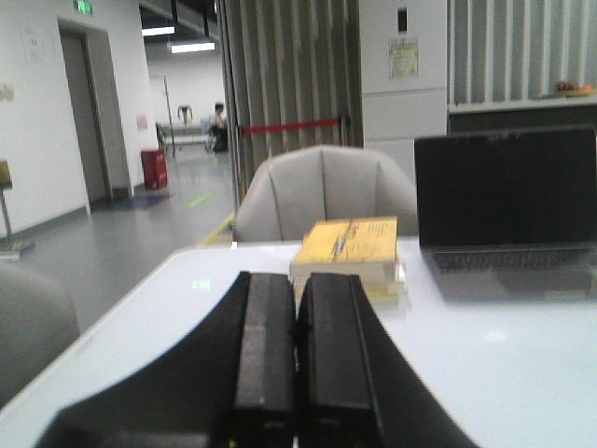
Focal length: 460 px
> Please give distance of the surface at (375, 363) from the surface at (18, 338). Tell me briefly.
About 26.4 inches.
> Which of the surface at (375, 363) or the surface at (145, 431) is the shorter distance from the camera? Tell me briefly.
The surface at (145, 431) is in front.
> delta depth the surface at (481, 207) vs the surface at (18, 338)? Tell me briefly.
Approximately 7.5 inches.
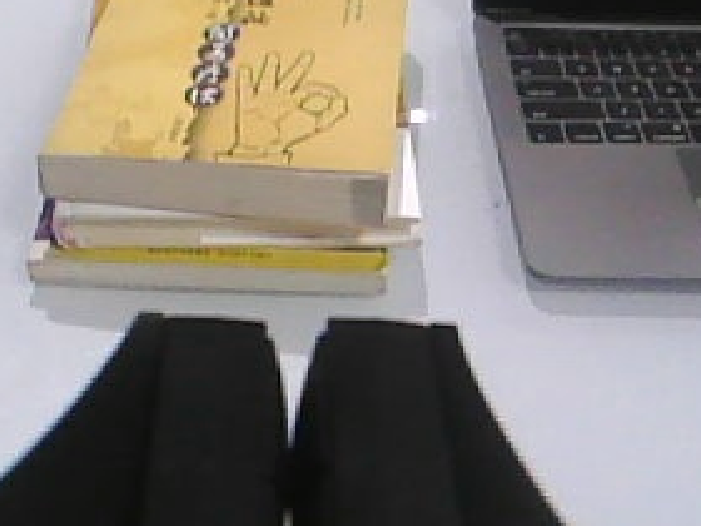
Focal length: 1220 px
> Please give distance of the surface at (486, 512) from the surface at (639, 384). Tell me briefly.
About 16.9 inches.
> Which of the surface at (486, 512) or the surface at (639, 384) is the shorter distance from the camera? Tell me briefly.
The surface at (486, 512) is in front.
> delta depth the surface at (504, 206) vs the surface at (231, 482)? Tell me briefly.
Approximately 19.1 inches.
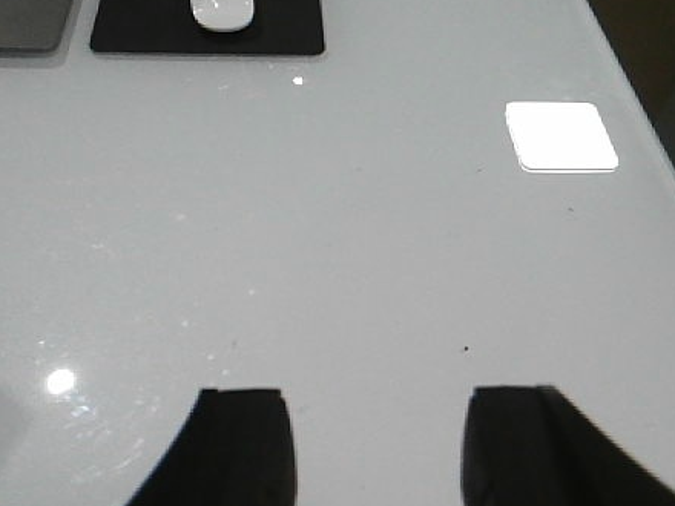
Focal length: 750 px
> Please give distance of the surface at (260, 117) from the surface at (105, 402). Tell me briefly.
About 10.9 inches.
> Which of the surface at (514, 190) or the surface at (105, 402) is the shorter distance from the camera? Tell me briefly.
The surface at (105, 402) is in front.
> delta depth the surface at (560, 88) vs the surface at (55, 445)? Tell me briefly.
Approximately 9.6 inches.
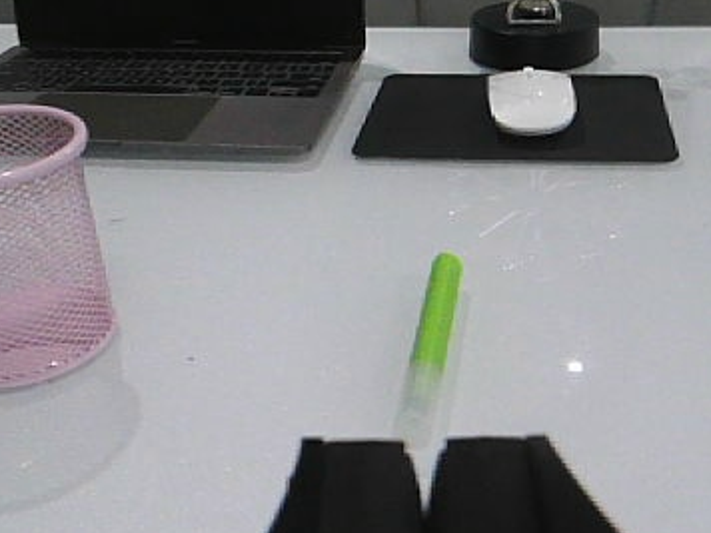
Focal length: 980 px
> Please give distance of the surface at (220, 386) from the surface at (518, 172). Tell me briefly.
About 10.2 inches.
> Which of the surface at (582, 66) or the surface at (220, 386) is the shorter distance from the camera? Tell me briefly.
The surface at (220, 386) is in front.
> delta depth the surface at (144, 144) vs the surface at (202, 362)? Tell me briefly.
Approximately 8.1 inches.
